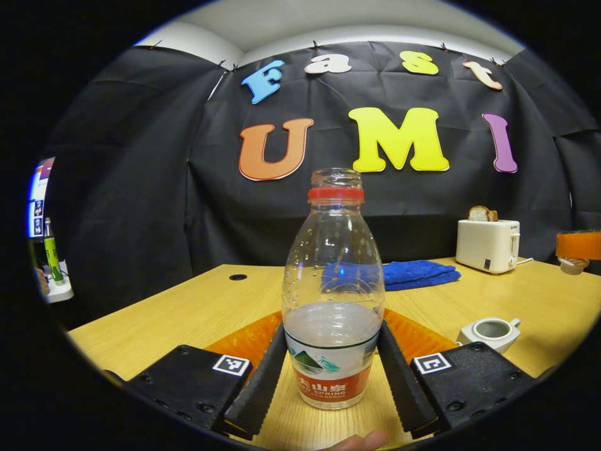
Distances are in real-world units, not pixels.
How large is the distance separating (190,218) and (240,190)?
26.9 cm

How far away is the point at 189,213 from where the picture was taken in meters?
0.750

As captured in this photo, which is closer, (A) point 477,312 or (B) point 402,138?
(A) point 477,312

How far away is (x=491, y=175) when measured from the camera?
47.1 cm

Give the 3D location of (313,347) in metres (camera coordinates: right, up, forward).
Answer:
(0.004, -0.073, 0.087)

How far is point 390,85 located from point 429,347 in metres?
0.941

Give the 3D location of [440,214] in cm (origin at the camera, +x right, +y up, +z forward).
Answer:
(45.7, 4.5, 54.2)

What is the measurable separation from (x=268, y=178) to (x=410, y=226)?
0.515m

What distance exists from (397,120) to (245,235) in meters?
0.731

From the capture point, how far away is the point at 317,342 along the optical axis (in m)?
0.087

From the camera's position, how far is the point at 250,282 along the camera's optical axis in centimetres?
49.5

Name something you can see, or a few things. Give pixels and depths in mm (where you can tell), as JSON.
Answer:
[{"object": "table", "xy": [185, 314], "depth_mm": 294}, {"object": "water bottle", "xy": [334, 295]}, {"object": "teapot", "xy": [491, 332]}, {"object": "lid", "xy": [571, 265]}]

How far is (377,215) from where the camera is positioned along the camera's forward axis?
590 millimetres

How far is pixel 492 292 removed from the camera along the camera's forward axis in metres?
0.243

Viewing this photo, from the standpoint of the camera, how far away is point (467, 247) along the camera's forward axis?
16.81 inches

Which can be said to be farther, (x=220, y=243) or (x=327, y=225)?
(x=220, y=243)

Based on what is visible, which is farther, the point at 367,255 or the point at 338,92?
the point at 338,92

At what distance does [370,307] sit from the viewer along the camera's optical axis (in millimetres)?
91
